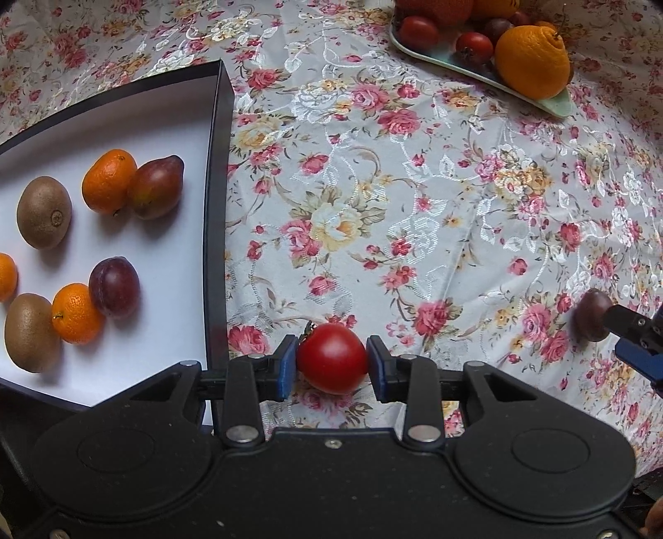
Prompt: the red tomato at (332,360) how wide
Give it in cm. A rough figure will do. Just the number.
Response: 3

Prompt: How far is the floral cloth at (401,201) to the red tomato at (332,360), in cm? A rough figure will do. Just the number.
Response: 11

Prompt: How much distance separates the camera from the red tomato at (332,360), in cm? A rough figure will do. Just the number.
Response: 13

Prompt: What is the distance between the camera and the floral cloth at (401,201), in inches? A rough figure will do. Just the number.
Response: 7

